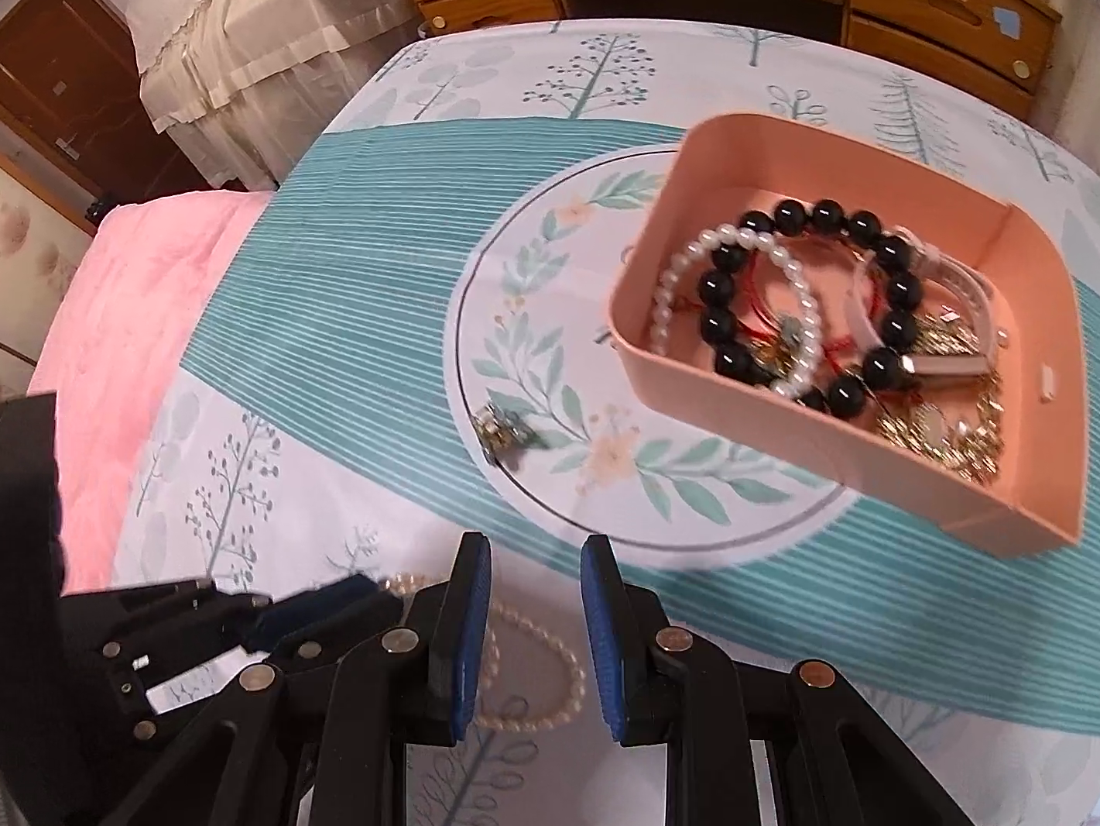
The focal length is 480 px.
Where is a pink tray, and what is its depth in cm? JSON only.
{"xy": [738, 163], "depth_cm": 17.3}
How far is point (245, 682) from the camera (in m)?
0.061
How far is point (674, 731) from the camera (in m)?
0.064
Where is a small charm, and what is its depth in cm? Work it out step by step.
Location: (502, 431)
Edge pixels: (479, 442), (519, 418)
Span in the image = sqrt((519 - 479)**2 + (442 - 418)**2) = 47 px
Physical span ~ 1.8 cm
Distance = focal length * physical span / span in the image = 480 * 1.8 / 47 = 18.4 cm
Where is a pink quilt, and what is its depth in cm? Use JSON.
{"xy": [149, 274], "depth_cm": 65.0}
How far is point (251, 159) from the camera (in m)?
1.313
